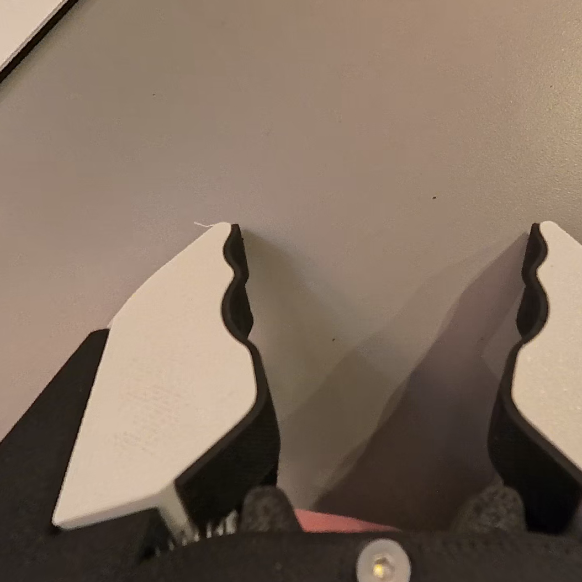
Query: Could you estimate how far the surface at 238,59 is from the camera?
Result: 6.0 in
Query: Tell me the distance between the surface at 238,59 and the surface at 237,451.
Result: 5.2 in
Query: how far away is the surface at 363,52 from the camera in this shot
Result: 5.7 in
Query: Measure the surface at 244,464 to the surface at 244,233, straight line.
Result: 3.4 in
Query: The surface at 193,49 and the surface at 363,52: distance?
Result: 2.3 in
Query: What is the depth value of the surface at 237,451?
Result: 2.8 in
